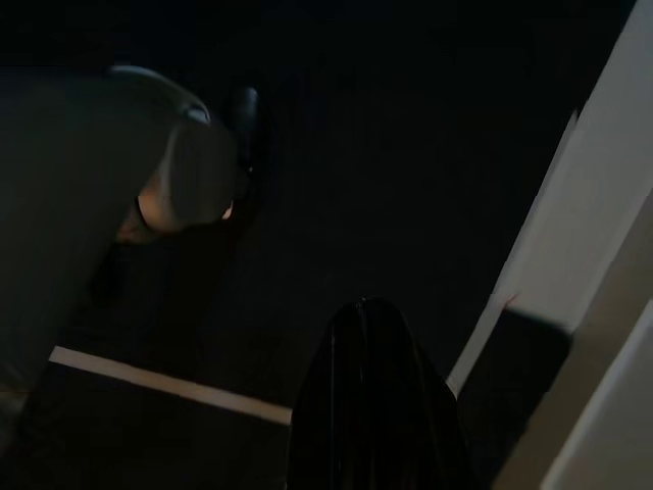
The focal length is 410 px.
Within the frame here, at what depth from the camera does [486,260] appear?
633mm

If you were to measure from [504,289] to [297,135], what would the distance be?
1.297 feet

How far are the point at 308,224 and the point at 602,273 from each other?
1.511 ft

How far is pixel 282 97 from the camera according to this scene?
22.65 inches

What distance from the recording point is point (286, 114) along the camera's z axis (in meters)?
0.580

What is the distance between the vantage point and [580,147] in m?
0.603

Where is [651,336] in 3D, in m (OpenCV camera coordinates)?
(0.420, 0.127, 0.532)

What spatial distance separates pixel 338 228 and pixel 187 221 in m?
0.366

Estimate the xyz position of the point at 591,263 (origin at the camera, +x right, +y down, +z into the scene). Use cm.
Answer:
(40.9, 3.9, 63.4)

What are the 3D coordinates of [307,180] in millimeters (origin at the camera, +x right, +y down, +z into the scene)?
(-27, -85, 600)

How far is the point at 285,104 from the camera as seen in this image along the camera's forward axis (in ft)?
1.894

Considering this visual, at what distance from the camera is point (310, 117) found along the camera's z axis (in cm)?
58.2

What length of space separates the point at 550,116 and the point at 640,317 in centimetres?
30.0

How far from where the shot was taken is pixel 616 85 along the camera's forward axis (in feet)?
1.937

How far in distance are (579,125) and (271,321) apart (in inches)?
21.22

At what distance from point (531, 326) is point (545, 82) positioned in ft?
1.207

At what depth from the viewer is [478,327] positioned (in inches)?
25.71

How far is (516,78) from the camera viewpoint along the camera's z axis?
583mm
